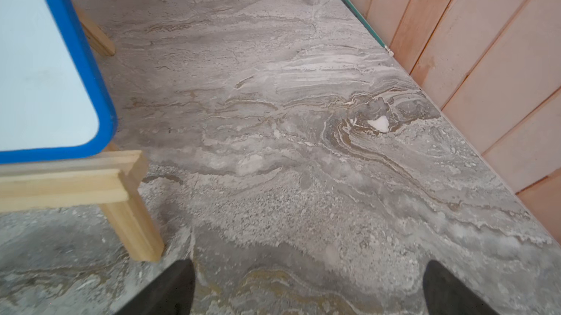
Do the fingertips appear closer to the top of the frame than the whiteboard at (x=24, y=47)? No.
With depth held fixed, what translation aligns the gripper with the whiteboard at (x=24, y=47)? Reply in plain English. Adjust 11.0 centimetres to the left and 7.2 centimetres up.
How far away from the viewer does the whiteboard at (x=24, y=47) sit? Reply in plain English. Looks like 9.5 centimetres.
